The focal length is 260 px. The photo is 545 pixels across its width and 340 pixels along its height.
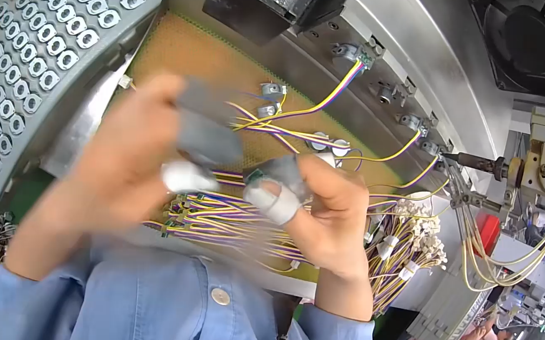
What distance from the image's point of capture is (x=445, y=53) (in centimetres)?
15.5

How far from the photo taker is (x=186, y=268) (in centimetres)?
21.8

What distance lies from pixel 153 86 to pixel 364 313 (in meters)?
0.32

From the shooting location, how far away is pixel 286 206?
0.15 m

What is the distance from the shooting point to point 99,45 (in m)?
0.22

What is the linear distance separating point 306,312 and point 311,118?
0.853 feet

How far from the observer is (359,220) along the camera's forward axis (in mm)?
161

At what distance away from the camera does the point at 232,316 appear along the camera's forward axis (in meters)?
0.19

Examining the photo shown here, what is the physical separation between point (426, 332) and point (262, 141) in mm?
988

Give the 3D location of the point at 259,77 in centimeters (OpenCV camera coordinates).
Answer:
(-1.5, -11.0, 29.0)

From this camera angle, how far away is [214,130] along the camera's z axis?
113mm

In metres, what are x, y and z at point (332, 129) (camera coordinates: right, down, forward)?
(0.085, -0.057, 0.351)

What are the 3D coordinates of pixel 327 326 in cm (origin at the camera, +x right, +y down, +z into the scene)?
(6.6, 18.1, 25.2)

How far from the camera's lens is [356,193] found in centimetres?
15.1

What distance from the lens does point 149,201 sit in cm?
13.7
